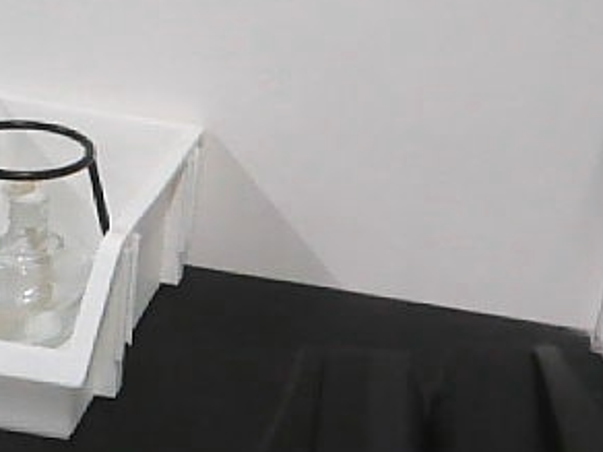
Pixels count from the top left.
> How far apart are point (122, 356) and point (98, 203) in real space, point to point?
roughly 102 mm
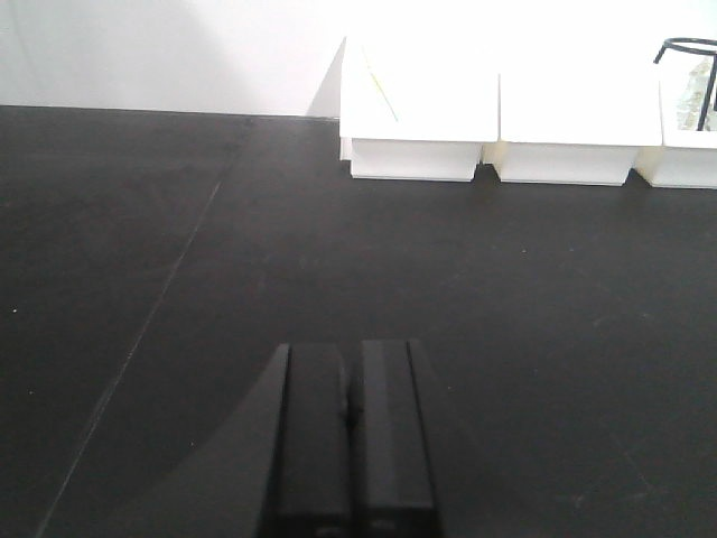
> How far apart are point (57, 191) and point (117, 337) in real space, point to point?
roughly 253 mm
